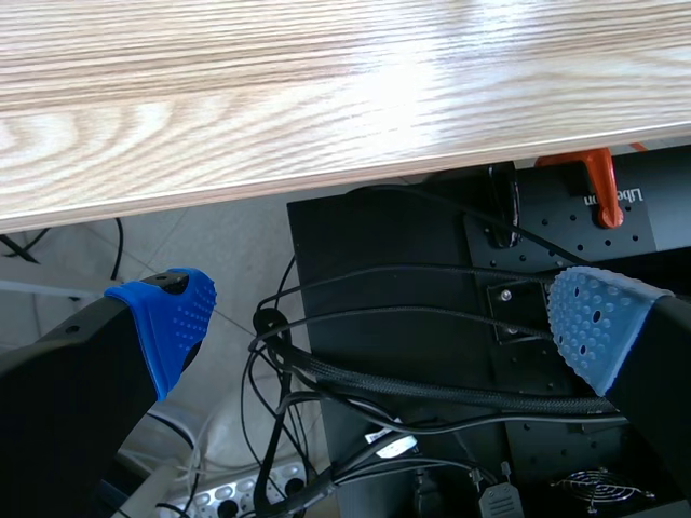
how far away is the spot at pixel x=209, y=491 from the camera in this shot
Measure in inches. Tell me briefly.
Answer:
Relative to the camera, the spot at pixel x=209, y=491 sits at a depth of 29.6 inches.
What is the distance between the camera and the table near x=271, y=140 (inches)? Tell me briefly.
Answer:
Seen from the camera, the table near x=271, y=140 lies at a depth of 5.9 inches.
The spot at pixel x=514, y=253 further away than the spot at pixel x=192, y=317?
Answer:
yes
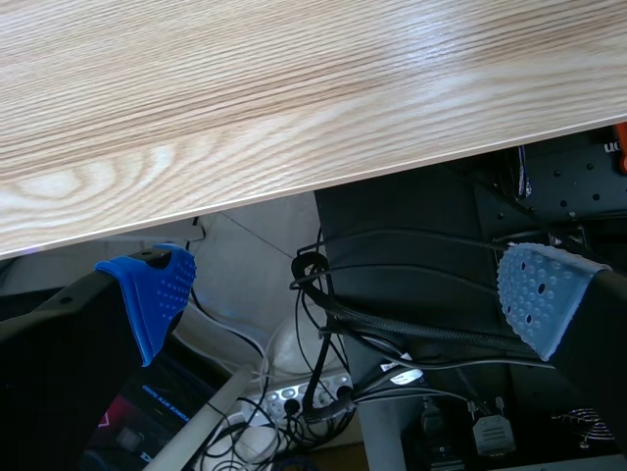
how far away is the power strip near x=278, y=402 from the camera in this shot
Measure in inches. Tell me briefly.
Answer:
Relative to the camera, the power strip near x=278, y=402 sits at a depth of 34.2 inches.
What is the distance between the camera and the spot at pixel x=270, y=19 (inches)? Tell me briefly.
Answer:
Seen from the camera, the spot at pixel x=270, y=19 lies at a depth of 6.9 inches.
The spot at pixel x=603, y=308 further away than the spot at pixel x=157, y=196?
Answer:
no
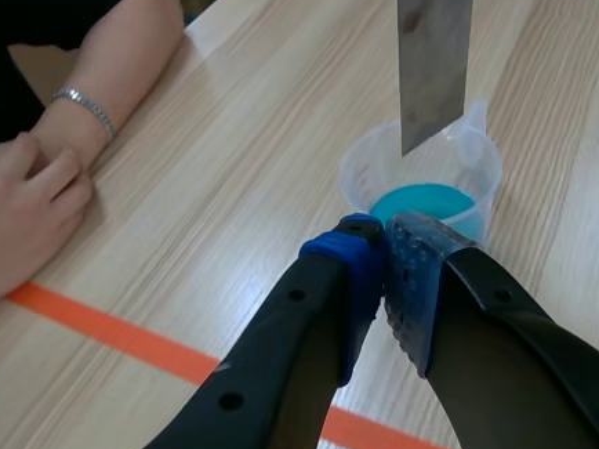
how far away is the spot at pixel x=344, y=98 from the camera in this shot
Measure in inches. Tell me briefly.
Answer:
Relative to the camera, the spot at pixel x=344, y=98 sits at a depth of 20.1 inches.
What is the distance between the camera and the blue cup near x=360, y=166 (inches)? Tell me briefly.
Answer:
Seen from the camera, the blue cup near x=360, y=166 lies at a depth of 13.5 inches.
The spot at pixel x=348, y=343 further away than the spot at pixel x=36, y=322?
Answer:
no
